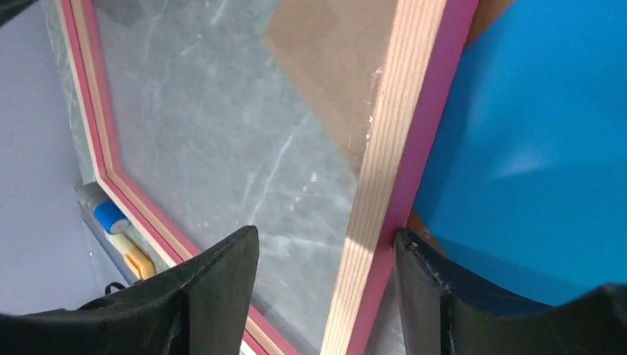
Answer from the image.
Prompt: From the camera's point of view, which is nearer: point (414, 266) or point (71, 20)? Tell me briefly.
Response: Point (414, 266).

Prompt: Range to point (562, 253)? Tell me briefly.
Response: About 11.1 centimeters from the camera.

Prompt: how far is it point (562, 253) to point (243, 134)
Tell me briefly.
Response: Around 16.9 centimeters.

